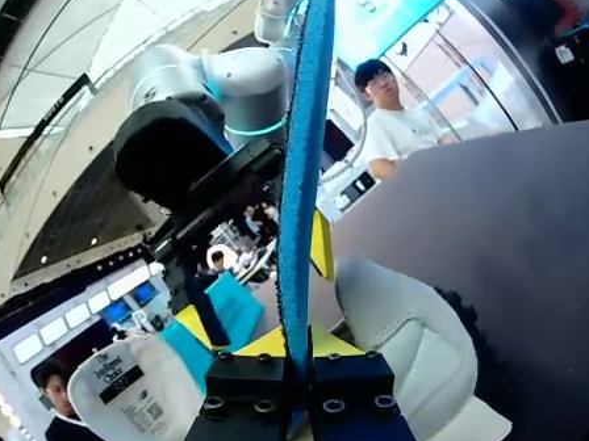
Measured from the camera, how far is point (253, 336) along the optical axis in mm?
563

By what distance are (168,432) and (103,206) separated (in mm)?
7234

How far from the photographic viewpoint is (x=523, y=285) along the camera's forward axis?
147 mm

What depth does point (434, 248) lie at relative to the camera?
0.305 m

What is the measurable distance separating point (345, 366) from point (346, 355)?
0.013 m

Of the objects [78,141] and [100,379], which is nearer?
[100,379]

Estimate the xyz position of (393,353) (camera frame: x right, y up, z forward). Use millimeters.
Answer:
(36, -49, 89)

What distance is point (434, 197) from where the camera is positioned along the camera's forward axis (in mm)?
428

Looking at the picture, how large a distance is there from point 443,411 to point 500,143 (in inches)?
17.39

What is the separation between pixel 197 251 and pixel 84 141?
6467 millimetres

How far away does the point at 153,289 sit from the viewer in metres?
5.901

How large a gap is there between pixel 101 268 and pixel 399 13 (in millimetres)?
7591

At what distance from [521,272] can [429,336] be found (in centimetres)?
14.1

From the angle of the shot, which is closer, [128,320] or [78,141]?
[78,141]

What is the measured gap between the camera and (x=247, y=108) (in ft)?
1.059

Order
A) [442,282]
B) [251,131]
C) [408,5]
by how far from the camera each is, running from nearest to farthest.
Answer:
[442,282], [251,131], [408,5]

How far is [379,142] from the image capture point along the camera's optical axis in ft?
4.050

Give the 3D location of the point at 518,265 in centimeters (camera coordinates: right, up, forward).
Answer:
(17.7, -3.6, 16.6)

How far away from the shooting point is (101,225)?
5.840m

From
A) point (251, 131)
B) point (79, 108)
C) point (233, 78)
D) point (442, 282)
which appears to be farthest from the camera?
point (79, 108)

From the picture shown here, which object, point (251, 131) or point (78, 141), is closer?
point (251, 131)

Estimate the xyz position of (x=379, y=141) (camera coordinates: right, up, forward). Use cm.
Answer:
(39.9, 37.6, 123.5)

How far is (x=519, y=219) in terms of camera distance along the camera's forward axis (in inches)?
7.93
